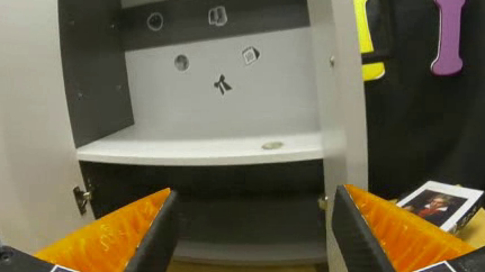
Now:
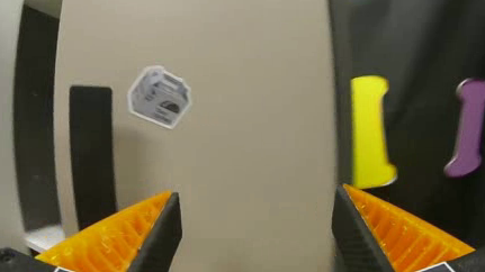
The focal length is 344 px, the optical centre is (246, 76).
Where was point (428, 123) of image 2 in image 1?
[410, 26]
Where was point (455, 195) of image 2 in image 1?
[443, 89]
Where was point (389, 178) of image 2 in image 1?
[379, 73]
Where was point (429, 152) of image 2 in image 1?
[413, 52]
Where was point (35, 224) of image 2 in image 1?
[85, 140]
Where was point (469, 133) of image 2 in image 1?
[449, 37]
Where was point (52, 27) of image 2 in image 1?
out of view
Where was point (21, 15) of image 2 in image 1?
out of view
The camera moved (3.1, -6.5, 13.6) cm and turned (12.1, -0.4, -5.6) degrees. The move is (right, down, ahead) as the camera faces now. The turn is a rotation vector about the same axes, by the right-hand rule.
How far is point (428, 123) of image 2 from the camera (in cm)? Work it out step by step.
Match in image 1: (410, 26)
Lens distortion: too large to triangulate
Estimated depth ≈ 75.3 cm
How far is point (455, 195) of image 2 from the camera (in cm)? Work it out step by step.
Match in image 1: (443, 89)
Lens distortion: too large to triangulate
Estimated depth ≈ 72.1 cm
